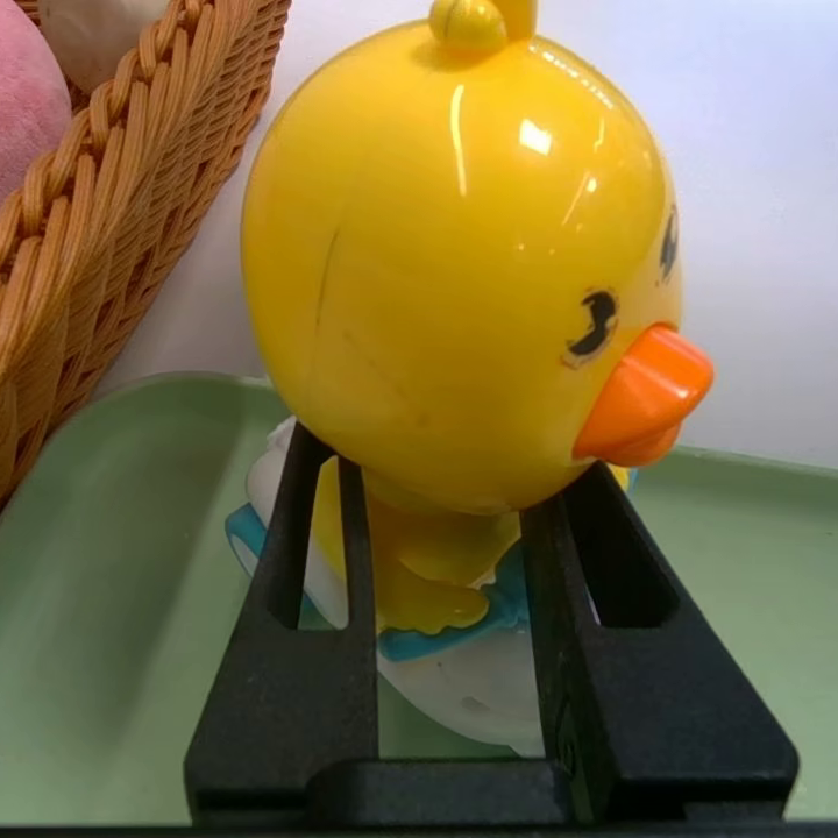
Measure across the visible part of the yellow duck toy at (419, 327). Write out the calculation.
Real size ≈ 5.9 cm
Edges: (277, 389), (676, 217)
Apparent size = √((676 - 277)² + (389 - 217)²) = 434 px
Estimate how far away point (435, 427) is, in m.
0.098
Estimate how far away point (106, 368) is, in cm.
22.0
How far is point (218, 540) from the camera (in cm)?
18.3
